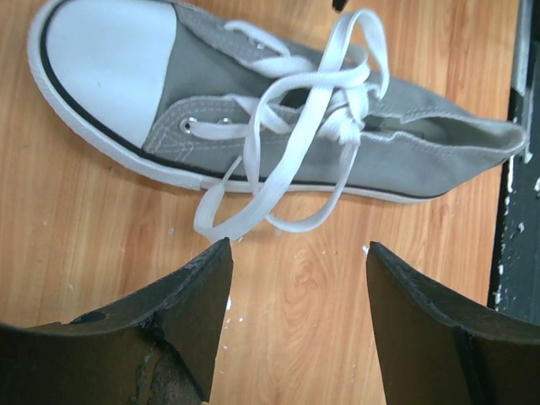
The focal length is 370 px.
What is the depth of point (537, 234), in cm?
32.1
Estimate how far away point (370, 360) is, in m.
0.255
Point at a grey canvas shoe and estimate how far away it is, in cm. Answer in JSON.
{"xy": [228, 110], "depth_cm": 16.9}
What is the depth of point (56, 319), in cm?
18.6
